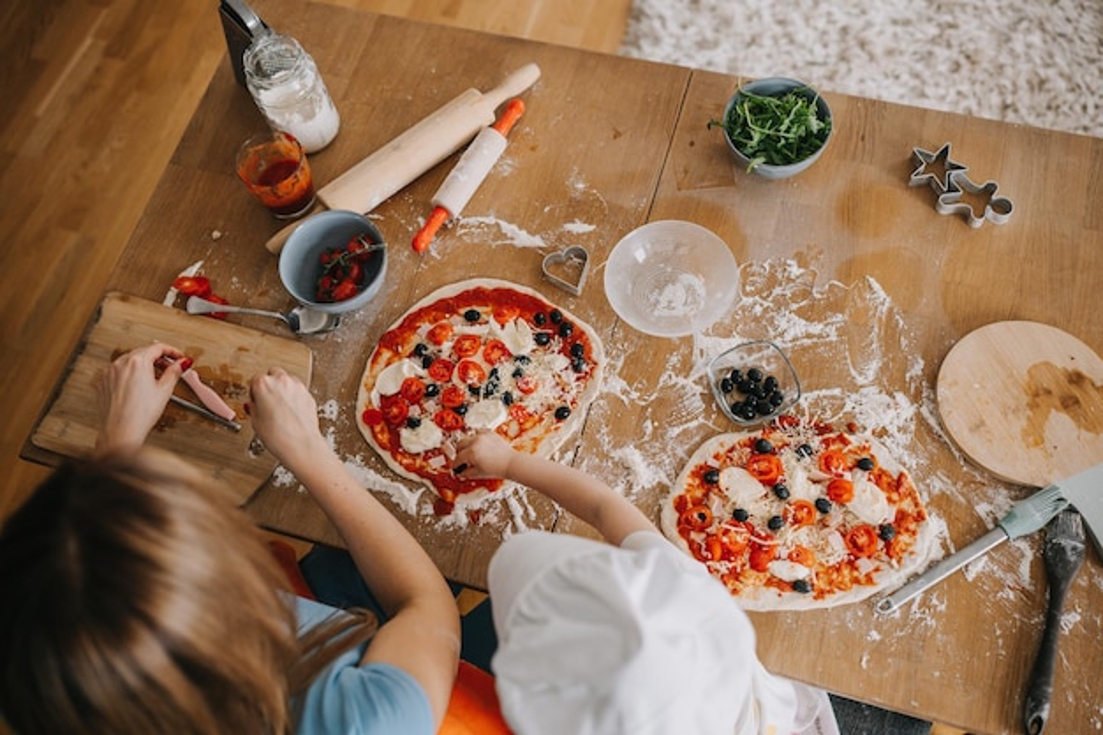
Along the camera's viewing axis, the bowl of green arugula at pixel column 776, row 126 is 1342 mm out.
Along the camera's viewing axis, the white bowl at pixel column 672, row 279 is 1357 mm out.
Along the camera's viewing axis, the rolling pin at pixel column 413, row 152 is 1393 mm out.
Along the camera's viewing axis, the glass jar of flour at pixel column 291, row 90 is 1369 mm out.
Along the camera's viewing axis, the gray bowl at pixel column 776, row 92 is 1369 mm out.
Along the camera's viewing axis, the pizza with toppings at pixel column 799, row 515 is 1237 mm out.
